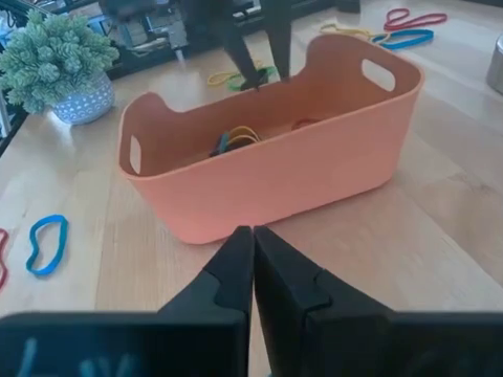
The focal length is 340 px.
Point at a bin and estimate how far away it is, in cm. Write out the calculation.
Pixel: (277, 157)
Endpoints: (132, 183), (420, 87)
Size in the image = sqrt((420 - 132)^2 + (183 - 87)^2) = 304 px
True size: about 18.0 cm
Distance = focal length * true size / size in the image = 340 * 18.0 / 304 = 20.1 cm
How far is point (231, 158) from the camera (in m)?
0.19
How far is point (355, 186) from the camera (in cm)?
24.0
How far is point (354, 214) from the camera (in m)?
0.24
